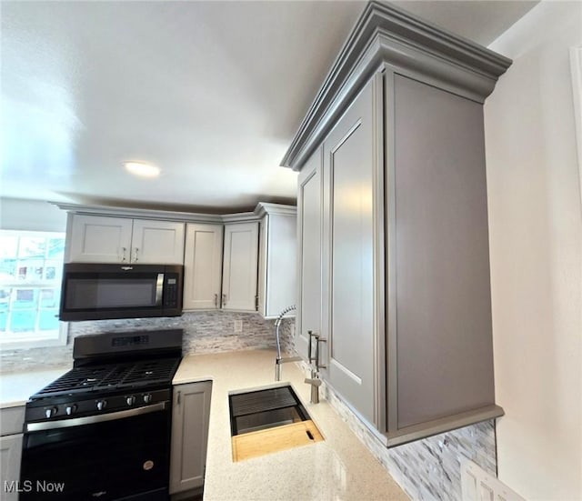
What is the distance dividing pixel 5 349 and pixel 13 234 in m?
1.01

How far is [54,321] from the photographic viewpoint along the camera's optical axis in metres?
2.35

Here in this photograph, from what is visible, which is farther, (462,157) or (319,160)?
(319,160)

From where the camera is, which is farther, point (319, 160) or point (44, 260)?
point (44, 260)

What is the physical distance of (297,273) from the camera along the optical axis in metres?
1.23

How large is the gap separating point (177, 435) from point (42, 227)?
2.23 metres

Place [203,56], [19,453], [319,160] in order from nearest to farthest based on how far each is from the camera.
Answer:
1. [203,56]
2. [319,160]
3. [19,453]

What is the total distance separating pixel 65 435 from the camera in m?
1.69

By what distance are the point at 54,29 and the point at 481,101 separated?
1.23 metres

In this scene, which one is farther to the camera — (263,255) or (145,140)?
(263,255)

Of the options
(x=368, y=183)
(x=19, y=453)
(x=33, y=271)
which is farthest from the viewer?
(x=33, y=271)

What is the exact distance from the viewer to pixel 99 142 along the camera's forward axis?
1.30 m

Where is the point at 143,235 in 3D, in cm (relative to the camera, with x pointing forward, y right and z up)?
(233, -138, 14)

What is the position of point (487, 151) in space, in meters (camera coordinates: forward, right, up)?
(0.73, 0.58, 0.29)

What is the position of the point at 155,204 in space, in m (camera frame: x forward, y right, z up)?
(2.46, -1.34, 0.46)

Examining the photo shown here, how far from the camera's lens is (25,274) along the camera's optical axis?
231 centimetres

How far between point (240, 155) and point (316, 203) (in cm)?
66

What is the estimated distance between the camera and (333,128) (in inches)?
35.1

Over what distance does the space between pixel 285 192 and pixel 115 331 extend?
6.85 feet

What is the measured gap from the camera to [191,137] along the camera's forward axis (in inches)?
49.5

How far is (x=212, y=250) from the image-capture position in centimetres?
253

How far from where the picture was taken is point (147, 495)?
1818 mm

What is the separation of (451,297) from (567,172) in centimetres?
37
